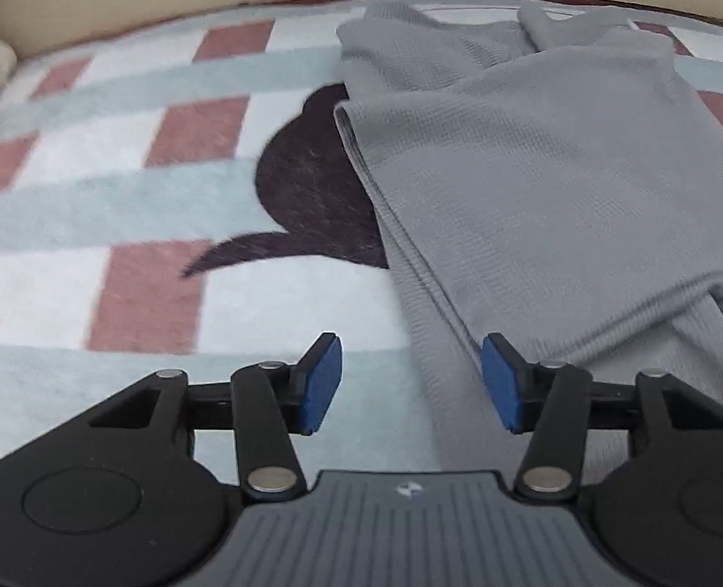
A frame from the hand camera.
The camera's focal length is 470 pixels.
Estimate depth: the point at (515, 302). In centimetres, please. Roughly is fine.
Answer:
19 cm
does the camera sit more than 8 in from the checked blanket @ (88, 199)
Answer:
yes
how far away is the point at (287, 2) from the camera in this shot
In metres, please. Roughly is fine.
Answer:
0.40 m
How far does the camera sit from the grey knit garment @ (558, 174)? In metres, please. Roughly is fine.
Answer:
0.23 m
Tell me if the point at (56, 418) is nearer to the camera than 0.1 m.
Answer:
no
